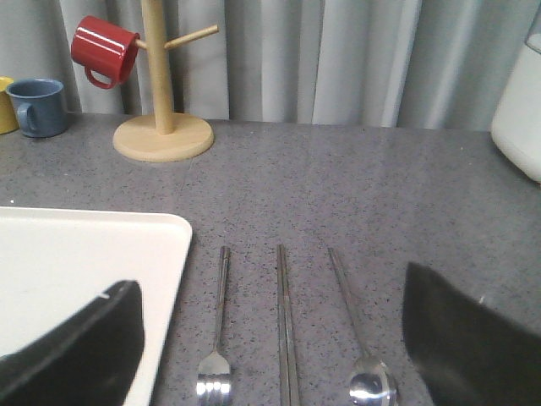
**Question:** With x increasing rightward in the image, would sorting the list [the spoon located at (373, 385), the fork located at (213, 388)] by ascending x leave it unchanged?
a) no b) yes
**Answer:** a

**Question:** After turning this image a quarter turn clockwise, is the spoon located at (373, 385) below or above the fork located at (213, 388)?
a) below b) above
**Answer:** a

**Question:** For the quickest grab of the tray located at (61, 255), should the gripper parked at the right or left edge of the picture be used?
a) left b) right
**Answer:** a

